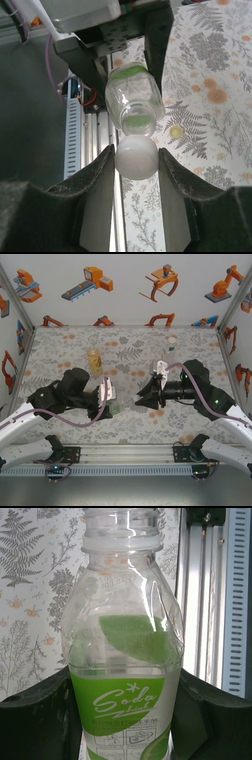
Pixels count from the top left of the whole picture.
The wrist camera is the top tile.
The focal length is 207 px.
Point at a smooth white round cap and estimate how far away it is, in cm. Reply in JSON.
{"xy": [137, 160], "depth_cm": 13.7}
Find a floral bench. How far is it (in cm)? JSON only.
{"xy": [234, 78], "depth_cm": 52.3}
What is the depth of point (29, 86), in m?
0.617
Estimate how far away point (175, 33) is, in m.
0.624
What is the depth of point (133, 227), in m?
0.405
